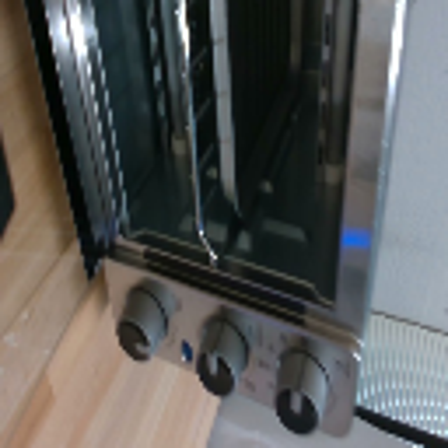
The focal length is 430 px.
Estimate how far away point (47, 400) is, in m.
0.321
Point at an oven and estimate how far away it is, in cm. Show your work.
Location: (225, 162)
Opposite edges: (75, 217), (379, 217)
Apparent size = 379 − 75 = 304 px
Physical size ≈ 19.9 cm
Distance from the camera = focal length × physical size / apparent size = 430 × 19.9 / 304 = 28.1 cm
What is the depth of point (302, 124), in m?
0.399
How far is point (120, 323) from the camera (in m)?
0.315
